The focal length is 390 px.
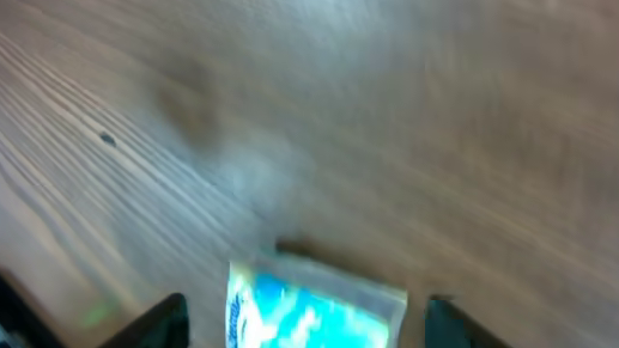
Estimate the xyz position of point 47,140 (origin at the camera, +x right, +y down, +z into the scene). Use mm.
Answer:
(-186, -24, 272)

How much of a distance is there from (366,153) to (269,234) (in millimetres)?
67

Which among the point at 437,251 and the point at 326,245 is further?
the point at 326,245

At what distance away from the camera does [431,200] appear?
149mm

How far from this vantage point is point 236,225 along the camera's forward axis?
201mm

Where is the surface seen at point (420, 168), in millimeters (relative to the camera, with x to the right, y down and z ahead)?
(42, -2, 148)

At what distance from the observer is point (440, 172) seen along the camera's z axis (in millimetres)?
145

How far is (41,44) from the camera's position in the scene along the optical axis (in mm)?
250

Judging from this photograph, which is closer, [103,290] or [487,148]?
[487,148]

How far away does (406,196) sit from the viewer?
0.15 m

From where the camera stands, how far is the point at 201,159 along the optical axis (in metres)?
0.20

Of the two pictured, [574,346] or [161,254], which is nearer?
[574,346]

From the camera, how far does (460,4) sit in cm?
12.9

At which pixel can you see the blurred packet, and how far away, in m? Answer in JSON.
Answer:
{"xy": [310, 322], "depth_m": 0.148}

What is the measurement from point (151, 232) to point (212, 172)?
69 mm

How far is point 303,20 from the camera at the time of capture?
0.518 ft

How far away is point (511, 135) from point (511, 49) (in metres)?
0.03

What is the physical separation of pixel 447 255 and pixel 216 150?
0.12 meters
